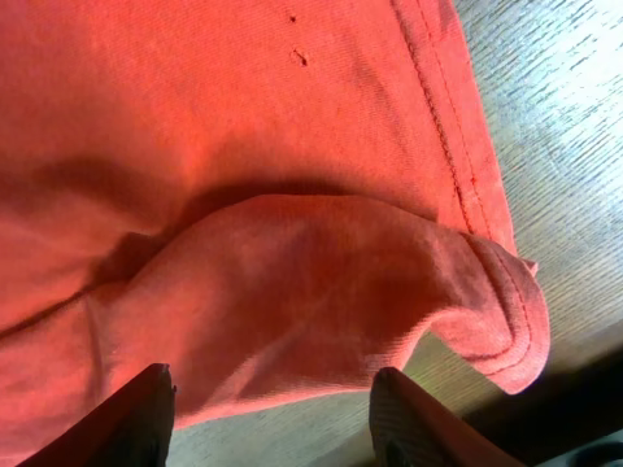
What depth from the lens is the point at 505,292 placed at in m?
0.116

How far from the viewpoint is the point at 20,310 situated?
0.566ft

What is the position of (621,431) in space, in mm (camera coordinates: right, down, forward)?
(132, 85, 193)

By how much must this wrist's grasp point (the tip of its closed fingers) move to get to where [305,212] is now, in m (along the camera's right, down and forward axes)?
(0.007, -0.041, 0.034)

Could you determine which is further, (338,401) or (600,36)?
(338,401)

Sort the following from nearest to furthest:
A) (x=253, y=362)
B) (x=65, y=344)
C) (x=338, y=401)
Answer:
(x=253, y=362) → (x=65, y=344) → (x=338, y=401)

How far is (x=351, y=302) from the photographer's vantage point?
0.114 m

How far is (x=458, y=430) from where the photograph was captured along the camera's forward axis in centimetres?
6.7

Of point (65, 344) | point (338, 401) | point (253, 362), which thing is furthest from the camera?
point (338, 401)

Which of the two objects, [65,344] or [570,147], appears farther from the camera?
[65,344]

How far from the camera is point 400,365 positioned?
0.341ft

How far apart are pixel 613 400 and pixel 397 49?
19.0 centimetres

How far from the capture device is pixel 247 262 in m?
0.133

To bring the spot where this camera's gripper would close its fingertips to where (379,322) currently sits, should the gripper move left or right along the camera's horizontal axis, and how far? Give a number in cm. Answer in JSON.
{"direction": "right", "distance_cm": 2.6}

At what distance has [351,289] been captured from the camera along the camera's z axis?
115 mm

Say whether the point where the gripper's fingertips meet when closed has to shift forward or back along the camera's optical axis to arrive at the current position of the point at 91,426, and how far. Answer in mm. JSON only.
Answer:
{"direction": "back", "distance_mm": 33}

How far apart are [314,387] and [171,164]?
0.087 m

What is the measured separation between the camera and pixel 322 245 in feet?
0.404

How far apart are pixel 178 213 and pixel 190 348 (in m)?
0.050

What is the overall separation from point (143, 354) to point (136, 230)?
4.8cm

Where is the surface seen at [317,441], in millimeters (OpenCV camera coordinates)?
(3, 116, 235)

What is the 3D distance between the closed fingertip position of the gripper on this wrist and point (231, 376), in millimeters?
48

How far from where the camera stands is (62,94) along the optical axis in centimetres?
12.8

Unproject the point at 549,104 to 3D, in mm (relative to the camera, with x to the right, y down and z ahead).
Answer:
(77, -42, 143)

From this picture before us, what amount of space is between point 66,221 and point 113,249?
0.066 ft

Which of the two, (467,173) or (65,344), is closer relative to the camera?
(467,173)

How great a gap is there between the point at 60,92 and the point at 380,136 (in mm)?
106
